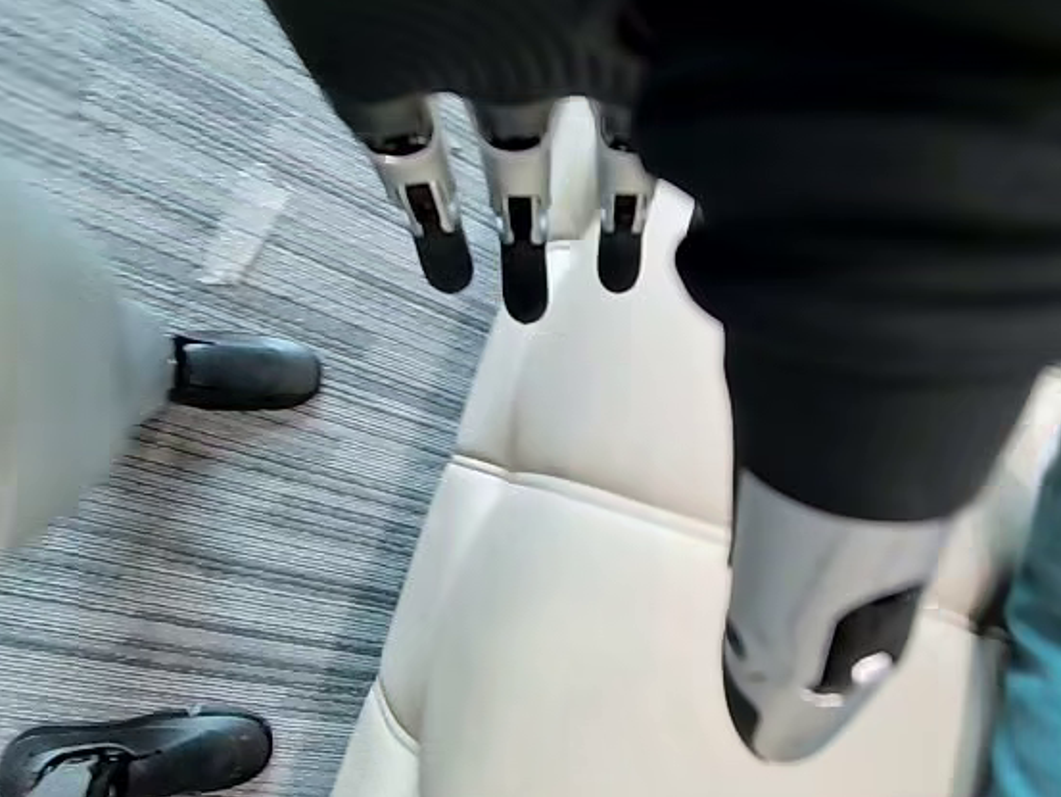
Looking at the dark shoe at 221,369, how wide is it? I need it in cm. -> 6.9 centimetres.
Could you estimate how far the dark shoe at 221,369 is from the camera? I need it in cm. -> 51.8 centimetres.
